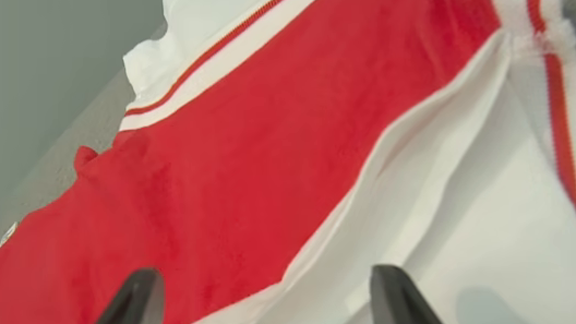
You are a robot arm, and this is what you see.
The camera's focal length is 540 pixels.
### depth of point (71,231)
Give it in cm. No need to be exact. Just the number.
26

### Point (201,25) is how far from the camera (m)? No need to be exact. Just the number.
0.24

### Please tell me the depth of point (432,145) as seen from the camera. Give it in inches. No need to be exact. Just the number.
6

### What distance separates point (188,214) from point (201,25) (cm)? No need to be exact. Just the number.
9

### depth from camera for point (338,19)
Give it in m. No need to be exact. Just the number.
0.18

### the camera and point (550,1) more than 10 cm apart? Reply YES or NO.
YES.

